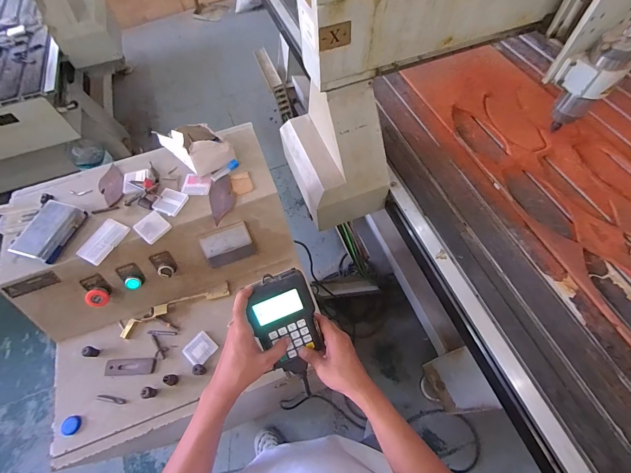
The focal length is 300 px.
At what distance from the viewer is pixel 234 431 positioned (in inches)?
52.43

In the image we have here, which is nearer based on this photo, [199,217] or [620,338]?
[199,217]

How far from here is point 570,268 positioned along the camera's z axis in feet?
2.764

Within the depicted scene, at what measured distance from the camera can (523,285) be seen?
2.781 feet

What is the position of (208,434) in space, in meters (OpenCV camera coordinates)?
(-0.148, 0.273, 0.417)

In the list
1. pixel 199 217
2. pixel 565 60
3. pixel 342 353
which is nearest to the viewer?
pixel 342 353

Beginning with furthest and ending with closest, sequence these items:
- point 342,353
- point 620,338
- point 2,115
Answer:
point 2,115, point 620,338, point 342,353

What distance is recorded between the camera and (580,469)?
647mm

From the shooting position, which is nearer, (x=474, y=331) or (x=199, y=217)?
(x=199, y=217)

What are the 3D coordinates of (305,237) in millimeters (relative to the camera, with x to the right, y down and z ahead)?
(-61, 4, 1778)

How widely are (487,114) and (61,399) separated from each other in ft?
4.938

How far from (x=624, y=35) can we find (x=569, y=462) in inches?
42.18

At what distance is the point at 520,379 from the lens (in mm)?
733

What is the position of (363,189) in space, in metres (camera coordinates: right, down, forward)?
(0.157, -0.153, 0.982)

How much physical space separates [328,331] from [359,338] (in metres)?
1.119

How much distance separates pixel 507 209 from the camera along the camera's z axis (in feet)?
3.168

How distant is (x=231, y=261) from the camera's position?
67.2 cm

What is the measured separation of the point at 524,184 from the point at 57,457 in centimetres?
136.6

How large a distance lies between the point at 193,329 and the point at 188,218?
0.779ft

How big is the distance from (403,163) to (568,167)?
53.6cm

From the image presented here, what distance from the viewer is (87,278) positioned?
0.598m

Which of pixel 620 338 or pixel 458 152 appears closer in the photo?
pixel 620 338

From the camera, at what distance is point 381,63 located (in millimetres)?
819
